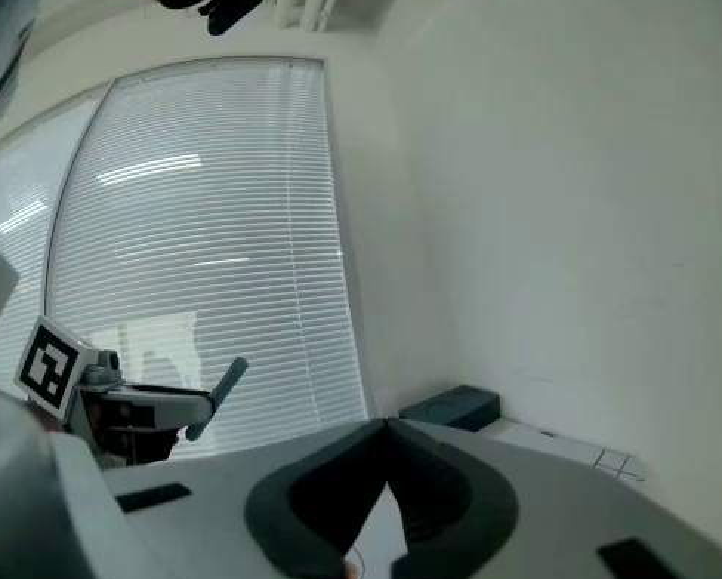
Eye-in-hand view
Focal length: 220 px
The distance from the camera to the surface at (218, 237) comes out to 62.9 cm.
The distance from the camera to the surface at (385, 335) comes out to 66.9 cm.
The distance from the camera to the surface at (548, 379) comes out to 34.9 cm.
The distance from the camera to the surface at (321, 262) comes out to 69.7 cm.
